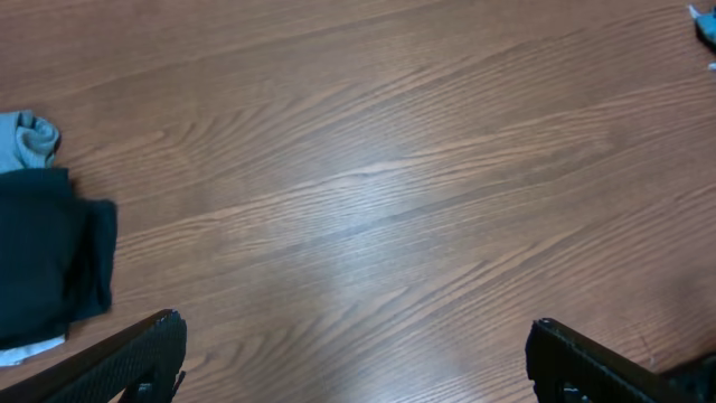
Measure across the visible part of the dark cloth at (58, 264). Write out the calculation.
Physical size ≈ 18.0 cm
Edge pixels: (58, 169), (58, 335)
Size in the image = 335 - 169 = 166 px
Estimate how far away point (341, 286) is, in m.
0.451
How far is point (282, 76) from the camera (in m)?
0.497
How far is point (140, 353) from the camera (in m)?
0.077
